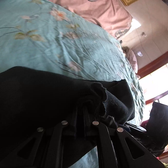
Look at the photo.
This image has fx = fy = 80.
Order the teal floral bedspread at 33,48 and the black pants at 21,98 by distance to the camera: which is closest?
the black pants
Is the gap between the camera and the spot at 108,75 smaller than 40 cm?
yep
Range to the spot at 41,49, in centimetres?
14 cm
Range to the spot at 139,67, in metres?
1.54 m
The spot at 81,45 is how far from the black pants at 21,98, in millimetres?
235 mm
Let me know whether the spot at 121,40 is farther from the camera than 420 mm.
yep
